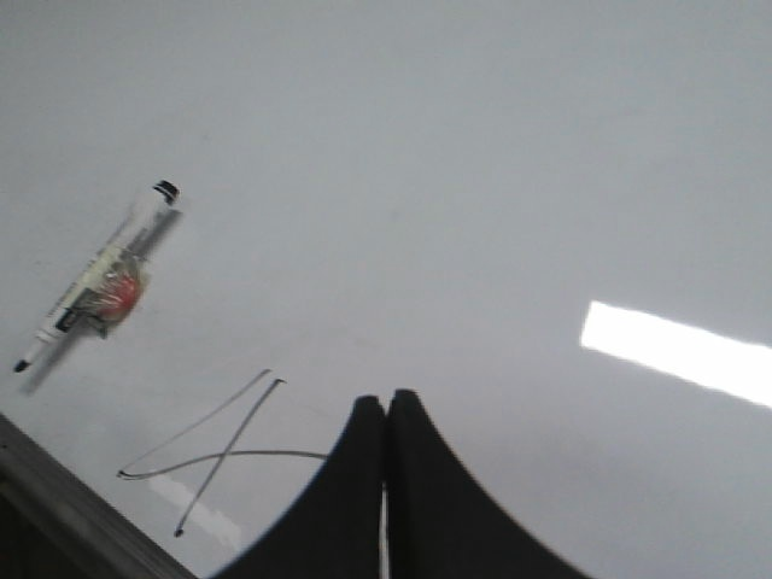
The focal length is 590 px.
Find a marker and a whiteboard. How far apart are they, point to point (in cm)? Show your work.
Marker: at (148, 211), depth ≈ 37.9 cm
Whiteboard: at (419, 181), depth ≈ 34.8 cm
Gap in the image plane ≈ 17.2 cm
Depth gap = 37.9 - 34.8 = 3.1 cm
Total distance = sqrt(gap in the image plane^2 + depth gap^2) = sqrt(17.2^2 + 3.1^2) = 17.5 cm
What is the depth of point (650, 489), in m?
0.24
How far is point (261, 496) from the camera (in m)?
0.29
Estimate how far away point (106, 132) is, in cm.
46.9
